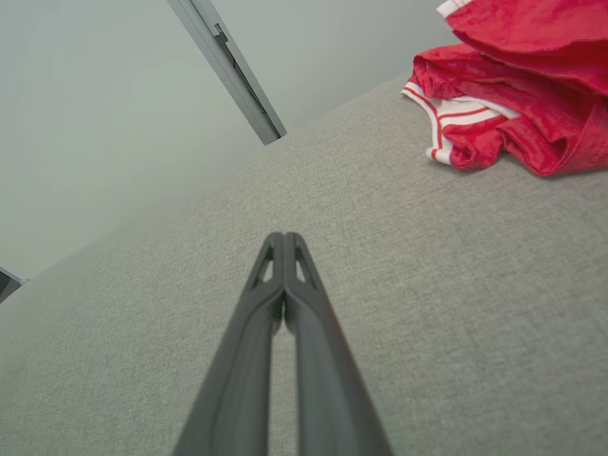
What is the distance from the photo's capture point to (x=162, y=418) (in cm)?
19.2

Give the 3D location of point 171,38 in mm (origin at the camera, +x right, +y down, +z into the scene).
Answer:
(-256, -366, 573)

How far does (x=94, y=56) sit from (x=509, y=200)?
0.745 metres

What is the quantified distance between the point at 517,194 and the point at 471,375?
0.357 ft

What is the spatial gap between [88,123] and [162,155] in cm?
17.1

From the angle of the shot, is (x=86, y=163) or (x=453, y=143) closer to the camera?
(x=453, y=143)

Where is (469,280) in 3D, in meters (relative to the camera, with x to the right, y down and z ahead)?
(0.085, 0.027, 0.164)

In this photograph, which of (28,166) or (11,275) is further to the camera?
(11,275)

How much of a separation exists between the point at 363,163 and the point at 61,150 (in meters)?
0.779

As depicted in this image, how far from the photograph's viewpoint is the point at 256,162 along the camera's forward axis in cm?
39.3

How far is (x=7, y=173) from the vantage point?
730 mm

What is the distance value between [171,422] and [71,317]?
0.750ft

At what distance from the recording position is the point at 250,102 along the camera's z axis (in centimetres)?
67.0

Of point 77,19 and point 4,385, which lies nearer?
point 4,385

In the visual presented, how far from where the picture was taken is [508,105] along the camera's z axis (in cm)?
20.7

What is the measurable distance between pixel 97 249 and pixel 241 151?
390 millimetres

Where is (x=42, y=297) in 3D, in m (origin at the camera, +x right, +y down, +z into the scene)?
(-0.388, 0.103, 0.431)

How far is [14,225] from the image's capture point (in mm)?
839

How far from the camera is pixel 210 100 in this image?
0.655 m

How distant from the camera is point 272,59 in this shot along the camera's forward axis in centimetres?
61.2

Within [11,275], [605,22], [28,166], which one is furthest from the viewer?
[11,275]

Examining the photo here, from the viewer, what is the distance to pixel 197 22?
1.849ft

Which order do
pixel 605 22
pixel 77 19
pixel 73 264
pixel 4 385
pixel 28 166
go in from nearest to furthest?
pixel 605 22
pixel 4 385
pixel 73 264
pixel 77 19
pixel 28 166
